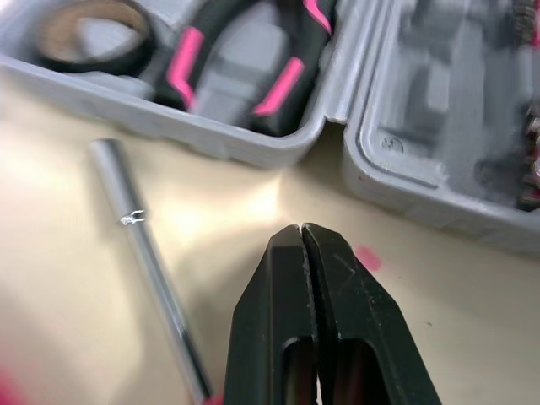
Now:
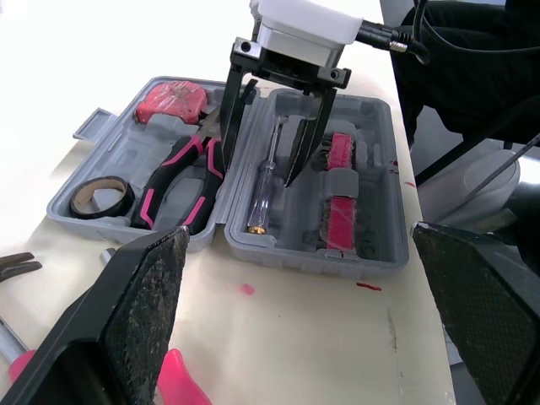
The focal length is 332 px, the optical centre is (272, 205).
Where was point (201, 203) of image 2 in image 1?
[295, 74]
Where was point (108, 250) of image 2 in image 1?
[106, 142]
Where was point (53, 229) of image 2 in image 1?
[6, 86]
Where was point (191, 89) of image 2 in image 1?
out of view
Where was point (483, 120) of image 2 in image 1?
out of view
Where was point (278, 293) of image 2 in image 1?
[433, 279]
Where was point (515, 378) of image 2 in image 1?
on the gripper
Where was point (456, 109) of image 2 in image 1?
out of view
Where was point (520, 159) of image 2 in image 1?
out of view
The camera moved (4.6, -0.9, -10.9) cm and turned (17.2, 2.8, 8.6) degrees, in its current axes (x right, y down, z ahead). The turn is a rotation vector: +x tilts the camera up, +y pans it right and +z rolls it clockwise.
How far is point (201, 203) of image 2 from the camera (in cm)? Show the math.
In image 1: (295, 74)
Lens distortion: small
With the camera's turn undone = (295, 74) rotated by (-17.2, -2.8, -8.6) degrees = (266, 179)
Parallax in x = 266 - 201 = 65 px
Pixels from centre = 266 - 272 = -6 px
Depth = (focal length × move right - pixels from centre × move ahead) / parallax = (332 × 4.6 - (-6) × (-10.9)) / 65 = (1527.2 - 65.4) / 65 = 1461.8 / 65 = 22.5 cm
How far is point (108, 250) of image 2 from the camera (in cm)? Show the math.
In image 1: (106, 142)
Lens distortion: small
With the camera's turn undone = (106, 142) rotated by (-17.2, -2.8, -8.6) degrees = (85, 269)
Parallax in x = 85 - 108 = -23 px
Pixels from centre = 85 - 272 = -187 px
Depth = (focal length × move right - pixels from centre × move ahead) / parallax = (332 × 4.6 - (-187) × (-10.9)) / (-23) = (1527.2 - 2038.3) / (-23) = -511.1 / (-23) = 22.2 cm
